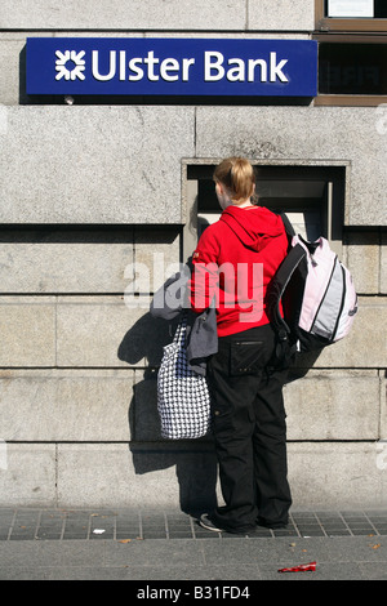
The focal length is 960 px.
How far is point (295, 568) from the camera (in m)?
5.152
